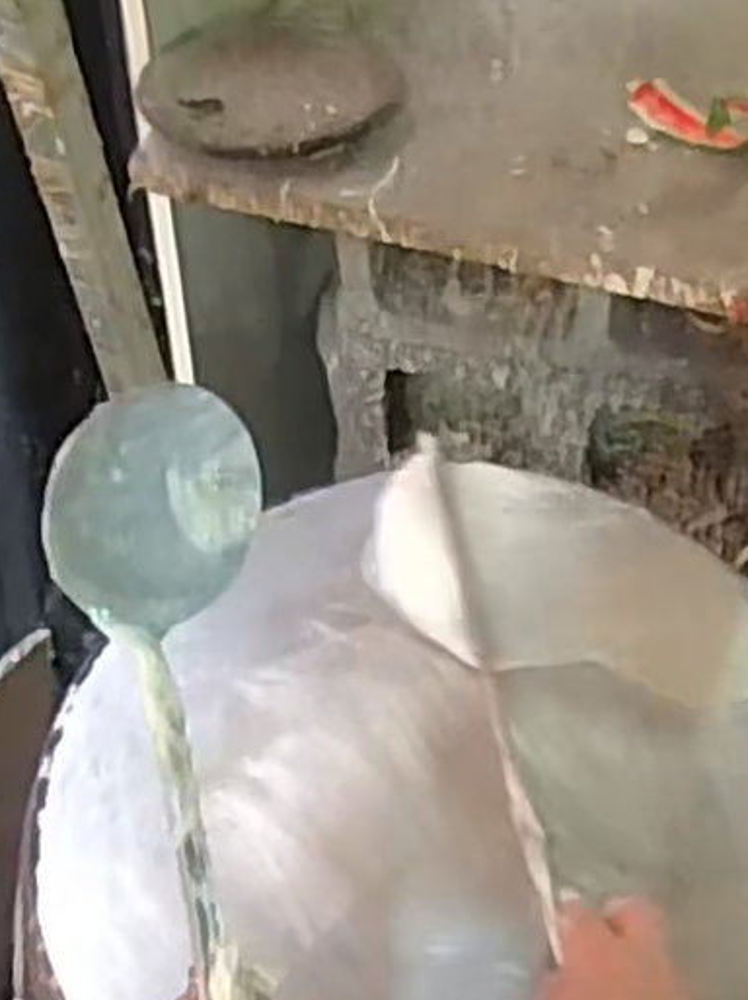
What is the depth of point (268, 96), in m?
0.762
